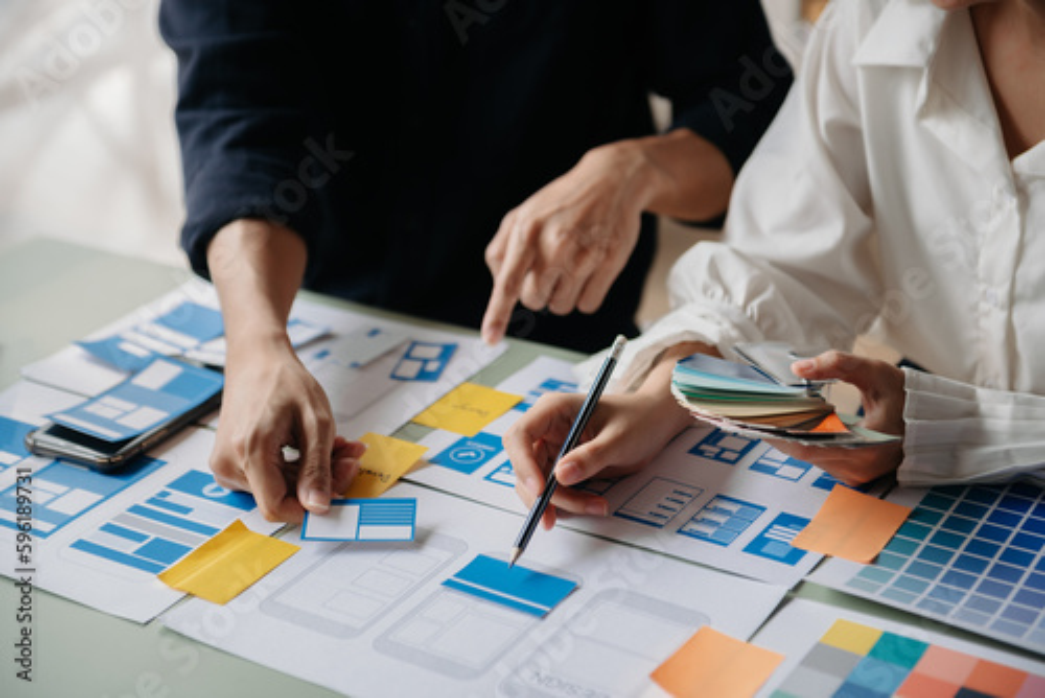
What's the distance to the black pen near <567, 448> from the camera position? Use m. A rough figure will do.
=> The black pen near <567, 448> sits about 1.17 m away.
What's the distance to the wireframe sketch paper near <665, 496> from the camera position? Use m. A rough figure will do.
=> The wireframe sketch paper near <665, 496> sits about 1.18 m away.
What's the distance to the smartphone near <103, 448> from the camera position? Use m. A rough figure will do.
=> The smartphone near <103, 448> sits about 1.24 m away.
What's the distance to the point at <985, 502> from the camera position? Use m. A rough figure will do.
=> The point at <985, 502> sits about 1.16 m away.
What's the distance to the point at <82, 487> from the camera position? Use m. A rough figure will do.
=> The point at <82, 487> sits about 1.21 m away.
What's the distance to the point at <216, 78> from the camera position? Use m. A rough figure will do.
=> The point at <216, 78> sits about 1.47 m away.
